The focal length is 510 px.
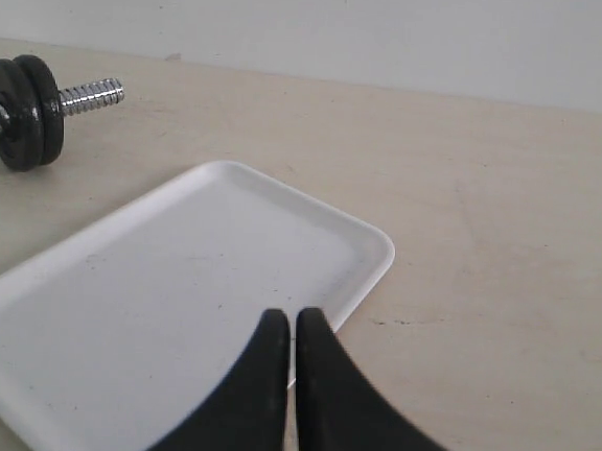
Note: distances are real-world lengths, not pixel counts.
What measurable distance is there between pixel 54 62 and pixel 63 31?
2.26 inches

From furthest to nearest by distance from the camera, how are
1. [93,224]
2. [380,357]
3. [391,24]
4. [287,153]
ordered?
[391,24], [287,153], [93,224], [380,357]

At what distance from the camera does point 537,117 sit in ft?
2.05

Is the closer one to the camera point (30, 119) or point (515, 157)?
point (30, 119)

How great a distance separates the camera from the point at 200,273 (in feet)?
1.21

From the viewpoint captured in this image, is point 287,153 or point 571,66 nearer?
point 287,153

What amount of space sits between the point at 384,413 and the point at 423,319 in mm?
290

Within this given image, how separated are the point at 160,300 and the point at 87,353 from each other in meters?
0.06

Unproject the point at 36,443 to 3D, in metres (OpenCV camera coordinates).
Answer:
(-0.129, 0.106, 0.257)

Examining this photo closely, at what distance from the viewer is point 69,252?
0.37 m

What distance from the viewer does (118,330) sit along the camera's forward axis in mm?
324

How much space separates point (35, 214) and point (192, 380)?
0.20m

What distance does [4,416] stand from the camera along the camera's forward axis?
26.7 centimetres

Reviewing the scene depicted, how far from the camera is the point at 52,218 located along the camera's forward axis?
1.320ft

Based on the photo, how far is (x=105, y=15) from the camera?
2.092 ft

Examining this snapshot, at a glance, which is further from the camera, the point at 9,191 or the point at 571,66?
the point at 571,66

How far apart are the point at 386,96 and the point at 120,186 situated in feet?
1.15

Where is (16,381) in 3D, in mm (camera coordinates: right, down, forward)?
(-157, 86, 290)

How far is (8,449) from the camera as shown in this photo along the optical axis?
0.859ft

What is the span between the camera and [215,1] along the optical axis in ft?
2.00

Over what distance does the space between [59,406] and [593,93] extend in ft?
2.12

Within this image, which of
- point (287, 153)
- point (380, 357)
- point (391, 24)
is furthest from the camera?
point (391, 24)

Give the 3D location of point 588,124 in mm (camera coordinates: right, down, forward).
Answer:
(346, -122, 622)
